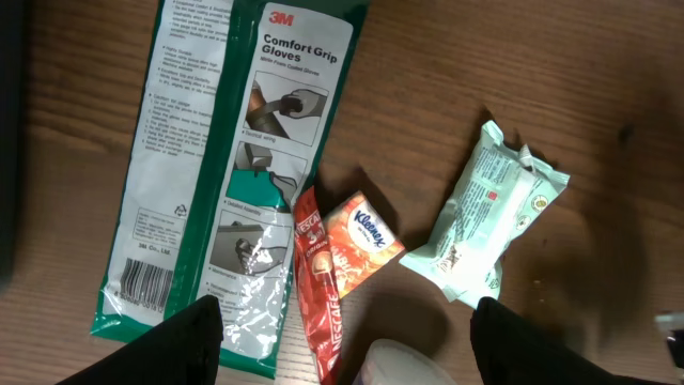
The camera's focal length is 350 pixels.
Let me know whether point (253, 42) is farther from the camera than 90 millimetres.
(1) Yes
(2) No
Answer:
(1) Yes
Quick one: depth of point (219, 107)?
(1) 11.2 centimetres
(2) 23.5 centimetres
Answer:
(2) 23.5 centimetres
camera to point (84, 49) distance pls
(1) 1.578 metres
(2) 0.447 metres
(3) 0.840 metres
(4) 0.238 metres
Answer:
(4) 0.238 metres
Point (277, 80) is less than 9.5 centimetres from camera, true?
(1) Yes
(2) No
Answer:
(2) No
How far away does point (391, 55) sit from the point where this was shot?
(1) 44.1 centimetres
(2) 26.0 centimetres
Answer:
(2) 26.0 centimetres
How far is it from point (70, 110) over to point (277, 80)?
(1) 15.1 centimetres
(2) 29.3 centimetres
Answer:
(1) 15.1 centimetres
